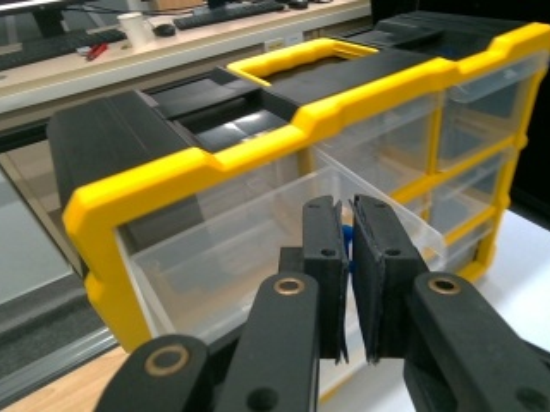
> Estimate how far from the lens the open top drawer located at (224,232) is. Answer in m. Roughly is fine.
0.2 m.
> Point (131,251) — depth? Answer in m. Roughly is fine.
0.2 m.
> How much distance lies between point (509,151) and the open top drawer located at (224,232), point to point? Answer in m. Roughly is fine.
0.3 m.
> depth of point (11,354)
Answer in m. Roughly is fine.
1.3 m.
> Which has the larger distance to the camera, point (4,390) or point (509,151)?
Point (4,390).
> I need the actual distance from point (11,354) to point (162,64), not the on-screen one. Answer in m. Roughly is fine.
1.1 m.
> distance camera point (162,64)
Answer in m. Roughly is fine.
1.2 m.
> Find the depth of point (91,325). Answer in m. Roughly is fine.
1.3 m.
